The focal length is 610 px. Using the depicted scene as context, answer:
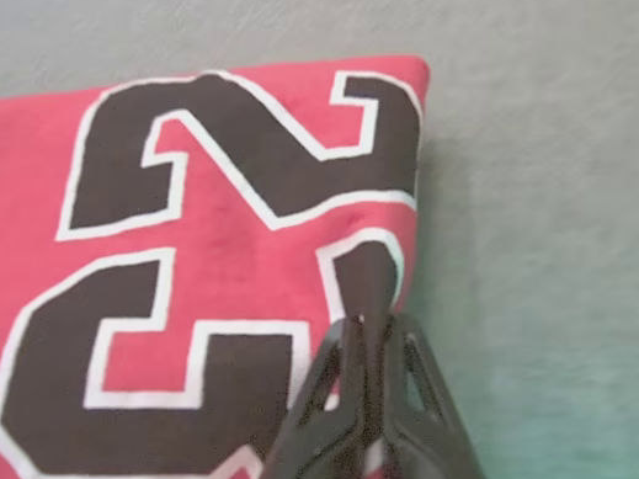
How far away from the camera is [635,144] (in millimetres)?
134

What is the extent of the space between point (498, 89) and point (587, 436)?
0.09 meters

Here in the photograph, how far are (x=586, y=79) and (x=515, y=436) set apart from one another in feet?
0.31

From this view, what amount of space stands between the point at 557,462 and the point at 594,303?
0.107ft

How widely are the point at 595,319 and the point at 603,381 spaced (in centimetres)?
1.3

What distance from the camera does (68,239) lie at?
13.0 cm

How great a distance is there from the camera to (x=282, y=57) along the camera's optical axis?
200 mm

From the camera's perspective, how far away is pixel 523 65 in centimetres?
16.2

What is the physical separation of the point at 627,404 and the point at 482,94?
8.9cm

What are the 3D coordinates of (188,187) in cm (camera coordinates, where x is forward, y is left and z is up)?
(12.7, 2.6, 1.0)

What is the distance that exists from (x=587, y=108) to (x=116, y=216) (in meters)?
0.11

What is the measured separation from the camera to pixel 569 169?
0.14 meters

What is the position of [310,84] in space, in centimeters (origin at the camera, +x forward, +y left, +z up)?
(13.8, 0.2, 3.4)

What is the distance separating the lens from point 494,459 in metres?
0.10

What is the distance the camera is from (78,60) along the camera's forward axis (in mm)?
249

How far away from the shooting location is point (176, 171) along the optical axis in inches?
5.12

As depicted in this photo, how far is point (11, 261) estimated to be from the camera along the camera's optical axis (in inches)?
5.23

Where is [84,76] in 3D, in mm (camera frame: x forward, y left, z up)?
(237, 87, 60)
